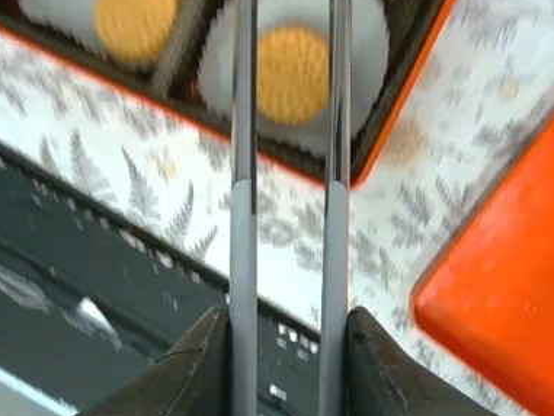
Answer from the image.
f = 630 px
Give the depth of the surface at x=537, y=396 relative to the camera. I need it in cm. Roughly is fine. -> About 35 cm.
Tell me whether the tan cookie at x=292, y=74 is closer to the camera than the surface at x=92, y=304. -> Yes
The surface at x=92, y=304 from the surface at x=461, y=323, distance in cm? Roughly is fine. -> Approximately 22 cm.
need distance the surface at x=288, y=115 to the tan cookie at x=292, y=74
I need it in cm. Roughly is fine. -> roughly 2 cm
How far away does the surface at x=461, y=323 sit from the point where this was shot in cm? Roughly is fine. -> Close to 35 cm.
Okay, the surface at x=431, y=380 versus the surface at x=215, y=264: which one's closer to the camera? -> That's the surface at x=431, y=380.
